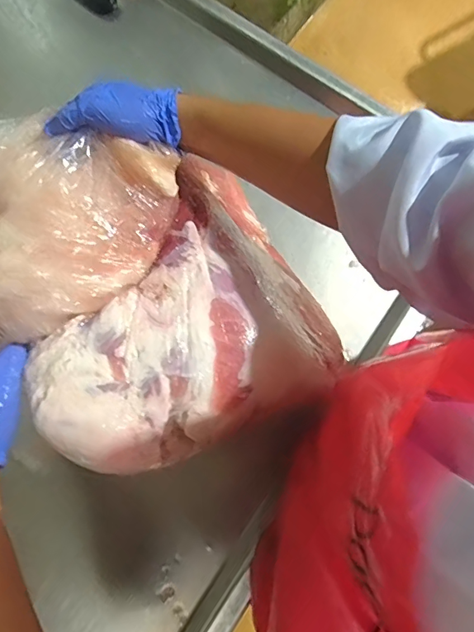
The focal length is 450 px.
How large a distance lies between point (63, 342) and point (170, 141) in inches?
7.84

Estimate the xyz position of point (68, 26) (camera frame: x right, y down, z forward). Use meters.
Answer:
(-0.283, -0.485, 0.691)

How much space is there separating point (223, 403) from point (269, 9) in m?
1.572

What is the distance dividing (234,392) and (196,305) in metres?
0.080

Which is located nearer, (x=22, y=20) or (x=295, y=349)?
(x=295, y=349)

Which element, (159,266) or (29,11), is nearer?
(159,266)

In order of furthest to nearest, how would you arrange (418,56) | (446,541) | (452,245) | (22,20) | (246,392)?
(418,56), (22,20), (246,392), (452,245), (446,541)

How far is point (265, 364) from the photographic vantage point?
39.3cm

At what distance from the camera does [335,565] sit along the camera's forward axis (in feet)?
0.832

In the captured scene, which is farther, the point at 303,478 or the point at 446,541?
the point at 303,478

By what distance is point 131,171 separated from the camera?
15.12 inches

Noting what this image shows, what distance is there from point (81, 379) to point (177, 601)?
0.325m

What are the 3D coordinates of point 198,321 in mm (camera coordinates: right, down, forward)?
(-33, 3, 383)

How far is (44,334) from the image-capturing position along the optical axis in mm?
389

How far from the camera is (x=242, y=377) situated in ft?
1.264

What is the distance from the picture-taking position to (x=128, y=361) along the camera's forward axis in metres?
0.372

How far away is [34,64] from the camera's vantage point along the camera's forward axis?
0.698 meters

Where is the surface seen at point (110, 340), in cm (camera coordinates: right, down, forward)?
(-10.5, 1.9, 37.5)

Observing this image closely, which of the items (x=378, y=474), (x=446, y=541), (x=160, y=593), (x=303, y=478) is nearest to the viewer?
(x=446, y=541)

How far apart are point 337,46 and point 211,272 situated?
1.719 metres

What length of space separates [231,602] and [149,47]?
31.14 inches

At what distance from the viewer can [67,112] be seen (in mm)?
368

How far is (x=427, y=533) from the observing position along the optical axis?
0.180m
